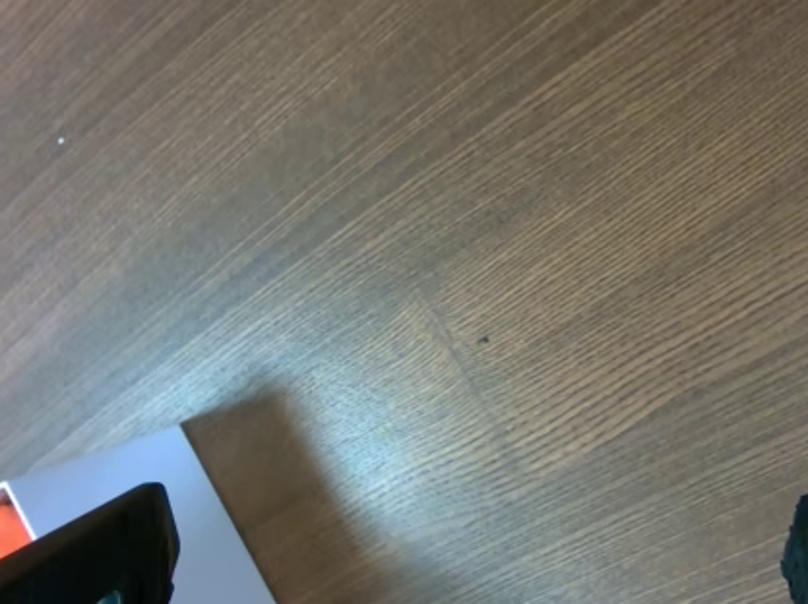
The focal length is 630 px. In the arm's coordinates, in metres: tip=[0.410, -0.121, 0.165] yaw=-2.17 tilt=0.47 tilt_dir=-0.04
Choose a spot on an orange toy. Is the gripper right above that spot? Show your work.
Orange toy: at (0, 533)
Where the gripper would land: (605, 356)
Gap right in the image ≈ -0.248 m
Gap up in the image ≈ -0.078 m
Image right, in the arm's axes = (cos(yaw), sin(yaw)) = (cos(-2.17), sin(-2.17)) = (-0.564, -0.826)
Image up, in the arm's axes = (-sin(yaw), cos(yaw)) = (0.826, -0.564)
Move = gap right × image right + gap up × image up = -0.248 × (-0.564, -0.826) + (-0.078) × (0.826, -0.564) = (0.075, 0.249) m
New position = tip + move = (0.410, -0.121) + (0.075, 0.249) = (0.485, 0.128) m
Distance to move = √(0.075² + 0.249²) = 0.260 m
Lined up (within 0.02 m)? 0.260 ≥ 0.02, so no
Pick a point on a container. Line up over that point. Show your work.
Container: at (64, 488)
Where the gripper would land: (605, 356)
Gap right in the image ≈ -0.217 m
Gap up in the image ≈ -0.056 m
Image right, in the arm's axes = (cos(yaw), sin(yaw)) = (cos(-2.17), sin(-2.17)) = (-0.564, -0.826)
Image up, in the arm's axes = (-sin(yaw), cos(yaw)) = (0.826, -0.564)
Move = gap right × image right + gap up × image up = -0.217 × (-0.564, -0.826) + (-0.056) × (0.826, -0.564) = (0.076, 0.211) m
New position = tip + move = (0.410, -0.121) + (0.076, 0.211) = (0.486, 0.090) m
Distance to move = √(0.076² + 0.211²) = 0.224 m
Lined up already (within 0.02 m)? 0.224 ≥ 0.02, so no
